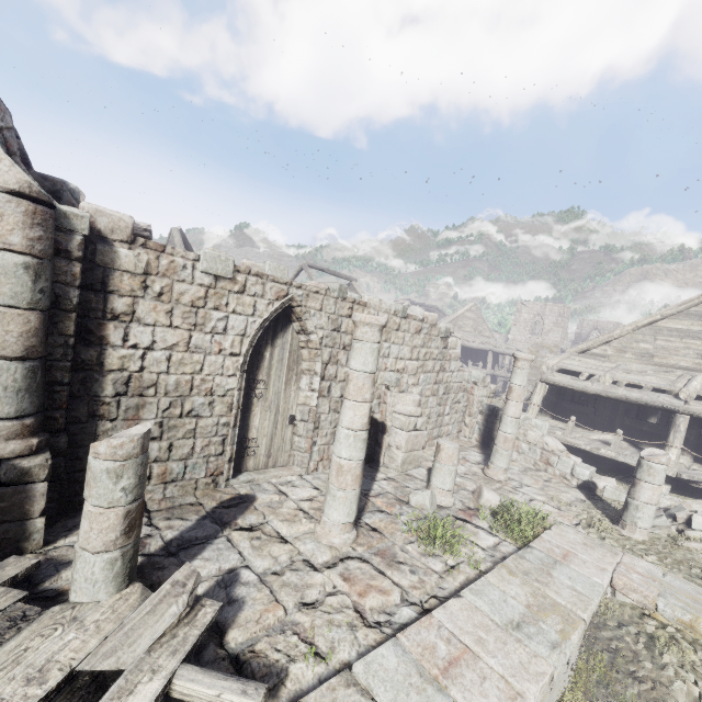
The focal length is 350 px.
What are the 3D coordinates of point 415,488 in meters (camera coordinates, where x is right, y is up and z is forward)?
(1.68, -3.61, 9.20)

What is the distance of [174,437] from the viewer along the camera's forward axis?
6.56 meters

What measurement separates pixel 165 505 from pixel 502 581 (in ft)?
19.1

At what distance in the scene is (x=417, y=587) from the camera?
5.29 m

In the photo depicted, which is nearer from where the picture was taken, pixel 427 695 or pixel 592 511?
pixel 427 695

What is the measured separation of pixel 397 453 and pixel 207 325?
6360mm

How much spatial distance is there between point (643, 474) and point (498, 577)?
5723 mm

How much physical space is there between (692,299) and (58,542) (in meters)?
19.7

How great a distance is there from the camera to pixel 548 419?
1608 cm

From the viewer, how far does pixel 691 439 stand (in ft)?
41.5

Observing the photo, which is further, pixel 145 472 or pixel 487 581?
pixel 487 581

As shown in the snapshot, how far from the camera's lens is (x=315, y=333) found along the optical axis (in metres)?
8.30

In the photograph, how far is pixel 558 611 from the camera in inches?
194

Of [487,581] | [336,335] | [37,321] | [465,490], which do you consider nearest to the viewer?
[37,321]

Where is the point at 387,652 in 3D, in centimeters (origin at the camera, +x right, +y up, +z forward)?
(40, -324, 378)

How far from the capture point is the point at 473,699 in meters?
3.47

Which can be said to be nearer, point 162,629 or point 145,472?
point 162,629

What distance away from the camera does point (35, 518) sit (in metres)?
4.75

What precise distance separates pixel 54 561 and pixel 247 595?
2.62 metres

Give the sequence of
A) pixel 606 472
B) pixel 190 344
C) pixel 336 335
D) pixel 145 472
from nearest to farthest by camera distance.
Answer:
pixel 145 472 < pixel 190 344 < pixel 336 335 < pixel 606 472

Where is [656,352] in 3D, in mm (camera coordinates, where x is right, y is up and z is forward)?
(12314, -66, 14148)

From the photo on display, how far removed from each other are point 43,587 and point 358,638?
3.87 metres

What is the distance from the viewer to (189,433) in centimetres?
672
